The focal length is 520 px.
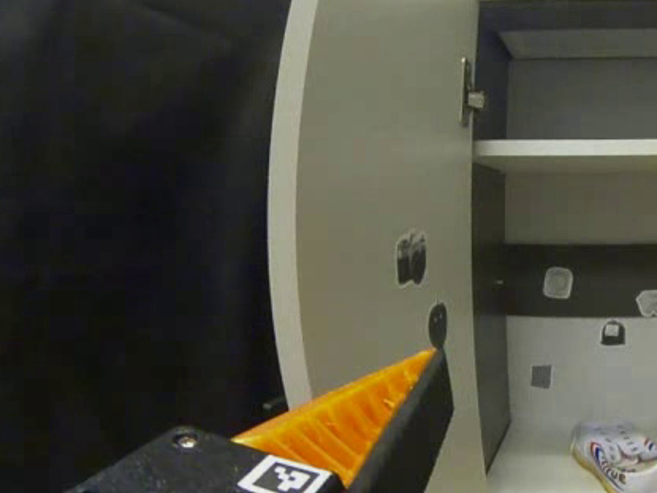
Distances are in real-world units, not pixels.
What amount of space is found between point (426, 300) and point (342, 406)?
195 millimetres

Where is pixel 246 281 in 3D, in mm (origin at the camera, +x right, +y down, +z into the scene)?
(-134, 65, 802)

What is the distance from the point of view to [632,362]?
58.7 centimetres

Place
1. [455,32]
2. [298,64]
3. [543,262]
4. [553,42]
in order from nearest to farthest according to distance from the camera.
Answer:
[298,64]
[455,32]
[553,42]
[543,262]

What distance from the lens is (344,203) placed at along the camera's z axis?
220mm

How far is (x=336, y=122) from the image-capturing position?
0.687ft

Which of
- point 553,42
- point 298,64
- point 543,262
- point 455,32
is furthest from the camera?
point 543,262

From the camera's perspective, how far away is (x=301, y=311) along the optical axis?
0.627ft

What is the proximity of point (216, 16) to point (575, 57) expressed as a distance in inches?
20.97

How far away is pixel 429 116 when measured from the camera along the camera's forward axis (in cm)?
31.3

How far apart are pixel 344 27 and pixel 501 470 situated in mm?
578

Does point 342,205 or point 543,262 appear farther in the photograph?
point 543,262

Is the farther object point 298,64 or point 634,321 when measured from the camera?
point 634,321

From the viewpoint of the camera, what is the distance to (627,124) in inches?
21.63

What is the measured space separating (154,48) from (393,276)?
0.526m

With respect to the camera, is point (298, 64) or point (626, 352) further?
point (626, 352)

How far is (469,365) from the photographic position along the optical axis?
40.9 cm

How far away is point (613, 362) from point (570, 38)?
0.490 m

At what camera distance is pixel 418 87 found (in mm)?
290

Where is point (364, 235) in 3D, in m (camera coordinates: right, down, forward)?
(0.017, -0.006, 0.240)

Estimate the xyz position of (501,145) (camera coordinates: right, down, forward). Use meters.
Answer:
(0.144, -0.096, 0.397)

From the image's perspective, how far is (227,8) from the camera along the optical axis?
687mm

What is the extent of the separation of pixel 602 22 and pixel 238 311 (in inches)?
26.46
